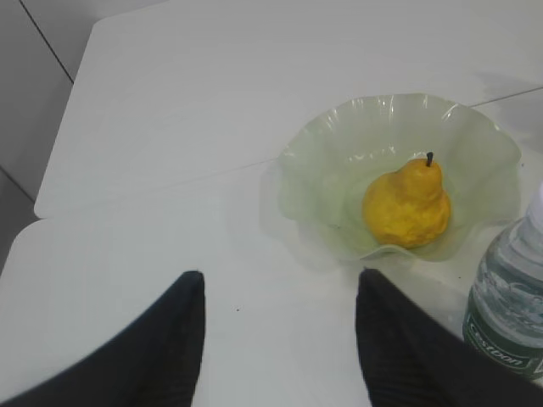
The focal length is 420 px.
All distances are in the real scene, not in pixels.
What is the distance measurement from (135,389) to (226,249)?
0.365 meters

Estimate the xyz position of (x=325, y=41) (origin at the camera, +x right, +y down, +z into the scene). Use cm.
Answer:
(8.5, -23.9, 67.3)

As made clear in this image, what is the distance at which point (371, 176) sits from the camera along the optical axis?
45.2cm

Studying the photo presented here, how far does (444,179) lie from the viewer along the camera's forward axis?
1.408 ft

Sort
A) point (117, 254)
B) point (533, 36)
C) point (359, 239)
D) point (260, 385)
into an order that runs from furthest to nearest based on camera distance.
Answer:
1. point (533, 36)
2. point (117, 254)
3. point (359, 239)
4. point (260, 385)

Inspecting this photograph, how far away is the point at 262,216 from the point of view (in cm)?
44.8

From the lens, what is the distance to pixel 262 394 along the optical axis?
0.325 meters

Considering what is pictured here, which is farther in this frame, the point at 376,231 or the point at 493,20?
the point at 493,20

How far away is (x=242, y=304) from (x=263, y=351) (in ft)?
0.159

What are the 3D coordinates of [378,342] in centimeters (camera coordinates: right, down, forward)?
(2.5, 3.6, 9.9)

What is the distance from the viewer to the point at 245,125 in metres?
0.566

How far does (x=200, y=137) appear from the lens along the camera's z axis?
0.567m

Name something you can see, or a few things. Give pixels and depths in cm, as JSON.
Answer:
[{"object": "pale green plate", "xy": [321, 170], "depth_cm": 45.1}, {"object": "pear", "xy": [407, 203], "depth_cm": 34.3}]

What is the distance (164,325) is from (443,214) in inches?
12.42

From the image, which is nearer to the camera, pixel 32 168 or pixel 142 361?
pixel 142 361

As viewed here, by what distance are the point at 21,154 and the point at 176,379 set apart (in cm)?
122.6

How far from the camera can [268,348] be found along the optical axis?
348mm

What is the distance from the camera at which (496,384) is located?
0.220ft
